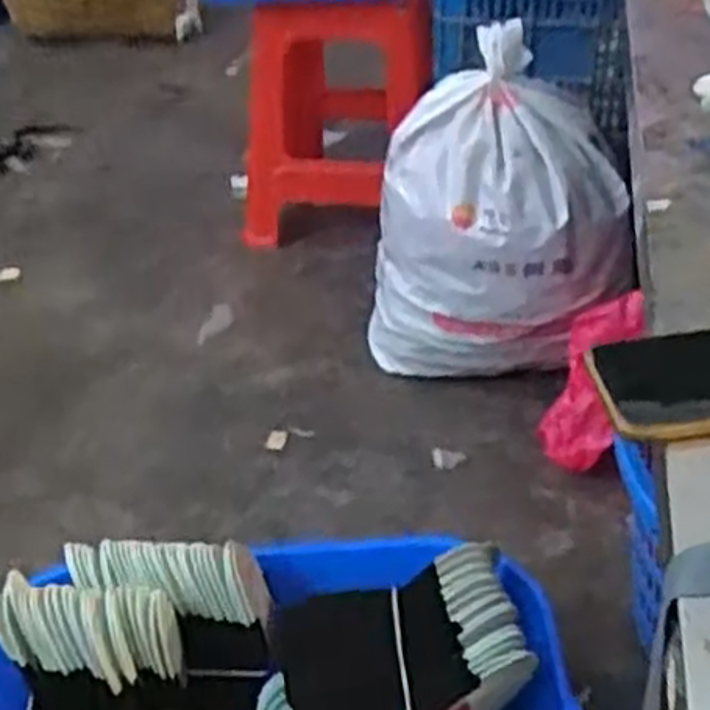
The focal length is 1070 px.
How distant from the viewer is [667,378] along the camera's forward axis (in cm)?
61.0

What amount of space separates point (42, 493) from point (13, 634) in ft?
2.062

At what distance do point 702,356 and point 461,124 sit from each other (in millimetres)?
983

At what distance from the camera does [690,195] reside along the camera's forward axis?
28.86 inches

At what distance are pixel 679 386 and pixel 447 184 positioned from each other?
0.911 metres

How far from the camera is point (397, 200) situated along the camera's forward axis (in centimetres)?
158.2

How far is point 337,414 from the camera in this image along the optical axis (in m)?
1.746

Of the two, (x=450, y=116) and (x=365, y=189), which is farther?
(x=365, y=189)

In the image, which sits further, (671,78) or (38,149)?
(38,149)

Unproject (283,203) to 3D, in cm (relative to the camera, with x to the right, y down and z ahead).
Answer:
(-13.5, -28.7, 201.8)

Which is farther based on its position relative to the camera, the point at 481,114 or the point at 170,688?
the point at 481,114

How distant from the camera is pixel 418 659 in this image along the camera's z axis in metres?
1.006

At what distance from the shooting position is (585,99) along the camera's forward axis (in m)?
1.690

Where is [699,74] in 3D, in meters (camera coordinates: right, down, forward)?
(0.287, -0.234, 0.874)

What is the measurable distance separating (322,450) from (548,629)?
54.1 cm

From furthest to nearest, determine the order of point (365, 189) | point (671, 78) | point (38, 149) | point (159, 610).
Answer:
point (38, 149)
point (365, 189)
point (159, 610)
point (671, 78)

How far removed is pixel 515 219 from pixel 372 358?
0.408 metres

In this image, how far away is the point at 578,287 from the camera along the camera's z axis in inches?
60.77

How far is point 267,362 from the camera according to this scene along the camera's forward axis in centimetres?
177.1

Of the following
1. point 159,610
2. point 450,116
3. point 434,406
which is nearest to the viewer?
point 159,610

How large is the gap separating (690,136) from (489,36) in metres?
0.717

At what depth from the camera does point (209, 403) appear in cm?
176.2

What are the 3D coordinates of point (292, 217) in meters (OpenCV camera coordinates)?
(-0.120, -0.265, 2.055)
